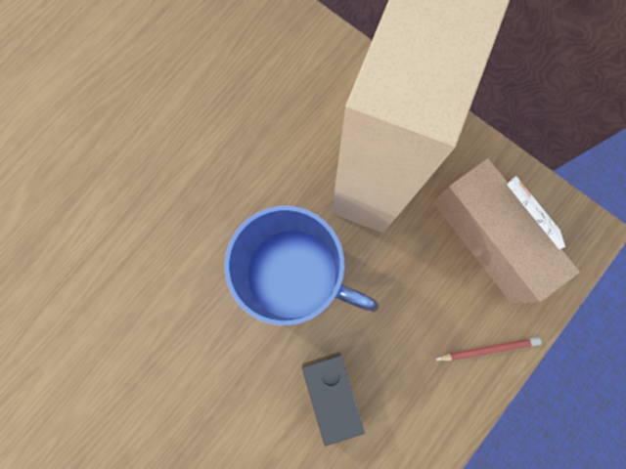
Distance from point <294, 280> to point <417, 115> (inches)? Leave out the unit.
10.1
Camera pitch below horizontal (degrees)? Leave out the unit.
81
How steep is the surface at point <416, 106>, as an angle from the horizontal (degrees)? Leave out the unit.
0
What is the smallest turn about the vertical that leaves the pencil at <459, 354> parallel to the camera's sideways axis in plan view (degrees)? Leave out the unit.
10
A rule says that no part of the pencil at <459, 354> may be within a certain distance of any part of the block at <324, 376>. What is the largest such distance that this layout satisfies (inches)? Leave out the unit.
3.2
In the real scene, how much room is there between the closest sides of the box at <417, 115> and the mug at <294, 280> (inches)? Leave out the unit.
1.0
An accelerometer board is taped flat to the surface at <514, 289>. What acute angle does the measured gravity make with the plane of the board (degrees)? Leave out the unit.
0
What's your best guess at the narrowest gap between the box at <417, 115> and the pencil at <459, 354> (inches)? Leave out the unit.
4.9
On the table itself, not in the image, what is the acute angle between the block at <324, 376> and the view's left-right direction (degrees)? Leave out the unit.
73
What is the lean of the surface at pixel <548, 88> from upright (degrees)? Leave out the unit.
0
